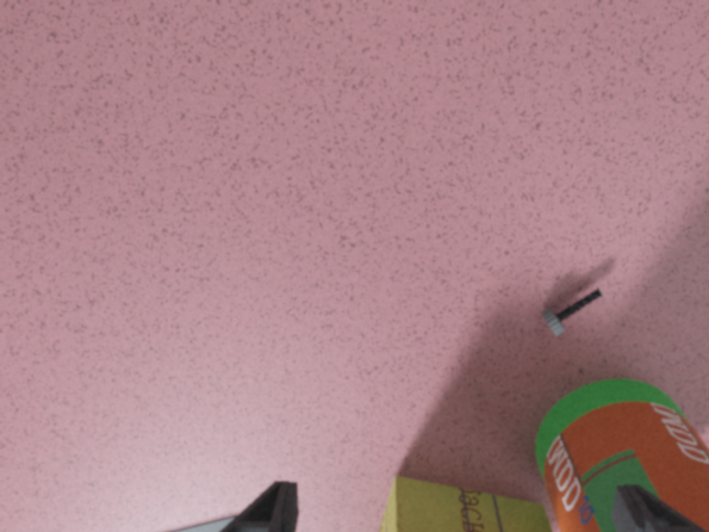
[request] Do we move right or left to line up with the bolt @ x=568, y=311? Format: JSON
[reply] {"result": "right"}
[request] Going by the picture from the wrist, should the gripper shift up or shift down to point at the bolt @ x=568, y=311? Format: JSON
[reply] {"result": "up"}
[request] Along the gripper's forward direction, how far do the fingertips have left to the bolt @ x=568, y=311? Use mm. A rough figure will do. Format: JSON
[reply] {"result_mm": 72}
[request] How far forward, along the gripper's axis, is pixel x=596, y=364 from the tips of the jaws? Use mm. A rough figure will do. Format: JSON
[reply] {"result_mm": 79}
